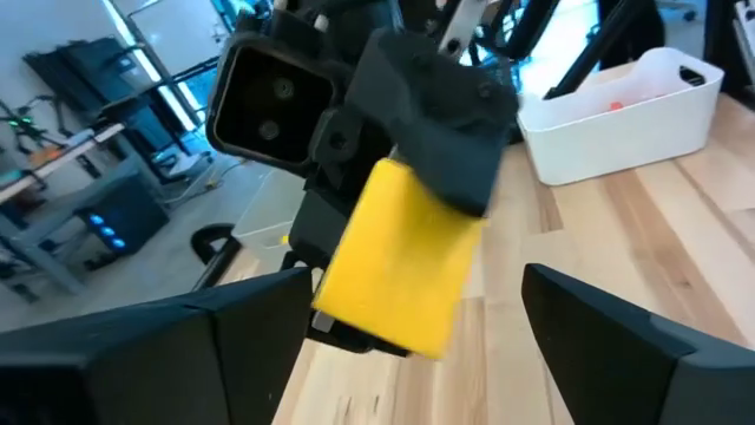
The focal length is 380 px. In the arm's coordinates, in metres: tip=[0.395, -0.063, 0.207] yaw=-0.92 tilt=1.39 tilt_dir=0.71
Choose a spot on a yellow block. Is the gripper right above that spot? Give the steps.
Yellow block: at (401, 254)
Where the gripper would land: (416, 283)
Error right in the picture ≈ 0.000 m
Error up in the picture ≈ 0.000 m
Picture right, in the arm's axes = (cos(yaw), sin(yaw)) = (cos(-0.92), sin(-0.92)) = (0.606, -0.796)
Picture up, in the arm's axes = (-sin(yaw), cos(yaw)) = (0.796, 0.606)
Move = error right × picture right + error up × picture up = 0.000 × (0.606, -0.796) + 0.000 × (0.796, 0.606) = (0.000, 0.000) m
Goal = tip + move = (0.395, -0.063) + (0.000, 0.000) = (0.395, -0.063) m
Length of the move = √(0.000² + 0.000²) = 0.000 m
Lined up (within 0.02 m)? 0.000 < 0.02, so yes
